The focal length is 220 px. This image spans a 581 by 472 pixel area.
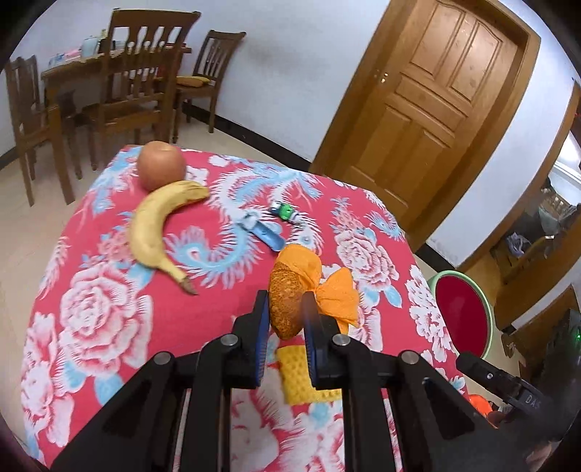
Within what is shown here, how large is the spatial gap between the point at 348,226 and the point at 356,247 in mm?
46

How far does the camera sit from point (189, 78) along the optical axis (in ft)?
3.974

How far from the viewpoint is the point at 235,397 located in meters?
0.149

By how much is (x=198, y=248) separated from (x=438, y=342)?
1.184 feet

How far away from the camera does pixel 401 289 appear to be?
31.1 centimetres

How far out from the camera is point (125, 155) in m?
0.300

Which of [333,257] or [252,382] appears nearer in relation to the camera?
[252,382]

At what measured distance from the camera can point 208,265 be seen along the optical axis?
0.755 ft

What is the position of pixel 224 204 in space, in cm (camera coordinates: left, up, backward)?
(8.9, 5.1, -30.0)

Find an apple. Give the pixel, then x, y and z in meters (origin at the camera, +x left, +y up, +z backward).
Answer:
(160, 165), at (0.164, 0.096, -0.240)

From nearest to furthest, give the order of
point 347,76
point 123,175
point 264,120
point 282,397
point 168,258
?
point 282,397, point 168,258, point 123,175, point 347,76, point 264,120

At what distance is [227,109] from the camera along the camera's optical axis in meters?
1.601

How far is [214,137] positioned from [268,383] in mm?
1863

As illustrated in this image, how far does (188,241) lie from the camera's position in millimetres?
239

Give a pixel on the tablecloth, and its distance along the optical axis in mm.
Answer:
(108,309), 152 mm

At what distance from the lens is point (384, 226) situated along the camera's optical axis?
1.386ft

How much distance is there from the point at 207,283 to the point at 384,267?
0.262 m

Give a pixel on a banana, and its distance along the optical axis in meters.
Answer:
[155, 229], 0.201 meters

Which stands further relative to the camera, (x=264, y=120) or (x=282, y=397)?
(x=264, y=120)

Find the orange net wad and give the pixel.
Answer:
[290, 291]

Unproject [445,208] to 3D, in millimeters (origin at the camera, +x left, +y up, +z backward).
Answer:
(-1009, 208, -1177)
